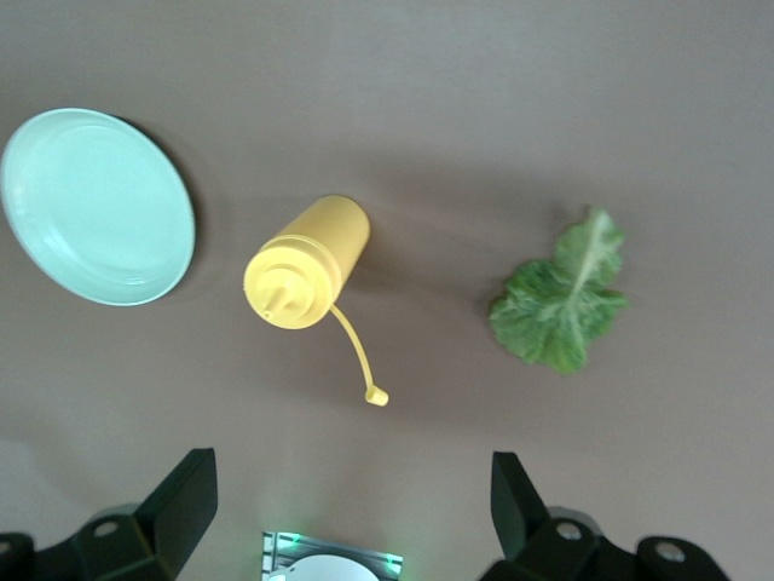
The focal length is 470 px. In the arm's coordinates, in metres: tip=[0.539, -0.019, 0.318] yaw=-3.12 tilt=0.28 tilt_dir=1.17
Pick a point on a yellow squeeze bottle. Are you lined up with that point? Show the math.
Yellow squeeze bottle: pixel (296, 275)
Spot straight below the gripper: (413, 235)
Gap right in the picture ~ -0.066 m
Gap up in the picture ~ 0.015 m (measured parallel to the ground, though from here the point appears below the landing spot)
Picture right, in the arm's axes = (cos(yaw), sin(yaw)) = (cos(-3.12), sin(-3.12)) = (-1.000, -0.022)
Picture up, in the arm's axes = (-sin(yaw), cos(yaw)) = (0.022, -1.000)
Move = gap right * picture right + gap up * picture up = -0.066 * (-1.000, -0.022) + 0.015 * (0.022, -1.000) = (0.066, -0.014) m
Target = tip + move = (0.539, -0.019) + (0.066, -0.014) = (0.605, -0.033) m
Length of the move = sqrt(0.066**2 + (-0.014)**2) = 0.067 m
Lined up (within 0.02 m)? 0.067 >= 0.02, so no
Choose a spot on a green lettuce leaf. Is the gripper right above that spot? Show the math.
Green lettuce leaf: pixel (554, 308)
Spot straight below the gripper: (413, 235)
Gap right in the picture ~ 0.139 m
Gap up in the picture ~ -0.065 m
Picture right, in the arm's axes = (cos(yaw), sin(yaw)) = (cos(-3.12), sin(-3.12)) = (-1.000, -0.022)
Picture up, in the arm's axes = (-sin(yaw), cos(yaw)) = (0.022, -1.000)
Move = gap right * picture right + gap up * picture up = 0.139 * (-1.000, -0.022) + (-0.065) * (0.022, -1.000) = (-0.140, 0.062) m
Target = tip + move = (0.539, -0.019) + (-0.140, 0.062) = (0.399, 0.043) m
Length of the move = sqrt((-0.140)**2 + 0.062**2) = 0.153 m
Lined up (within 0.02 m)? 0.153 >= 0.02, so no
